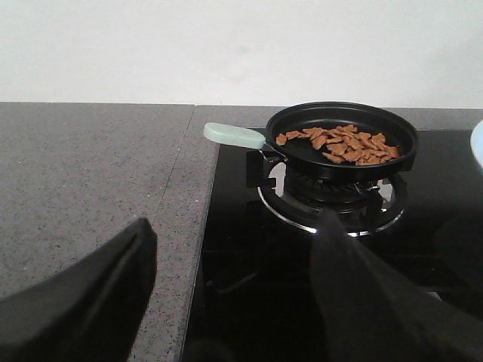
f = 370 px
**Question:** Which direction word would guide someone correctly about where the burner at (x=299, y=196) is relative to the pale-green handle, right or left?
(A) right
(B) left
**Answer:** (A) right

**Question:** Would a rightward swipe starting at the burner, as seen by the camera, head toward the pale-green handle?
(A) yes
(B) no
**Answer:** (B) no

**Question:** Using the usual image convention with the origin at the top-left corner, which has a smaller row index: the pale-green handle or the burner?
(A) the burner
(B) the pale-green handle
**Answer:** (B) the pale-green handle

